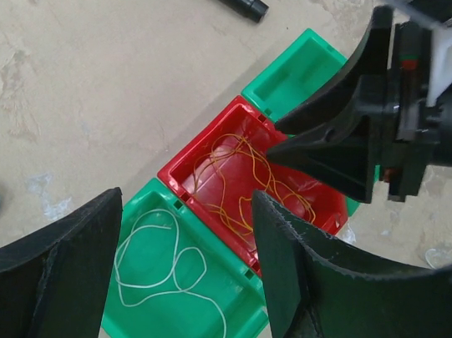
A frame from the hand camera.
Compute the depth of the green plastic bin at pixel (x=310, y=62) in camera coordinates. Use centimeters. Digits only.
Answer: 39.3
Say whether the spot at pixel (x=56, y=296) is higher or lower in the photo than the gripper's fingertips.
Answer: lower
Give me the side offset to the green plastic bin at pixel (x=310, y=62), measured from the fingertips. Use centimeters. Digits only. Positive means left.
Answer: -14.0
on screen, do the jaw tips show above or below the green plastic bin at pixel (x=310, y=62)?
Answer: below
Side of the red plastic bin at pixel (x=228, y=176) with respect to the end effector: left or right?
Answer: right
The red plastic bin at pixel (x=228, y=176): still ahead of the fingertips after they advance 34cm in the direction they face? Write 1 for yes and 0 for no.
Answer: 0
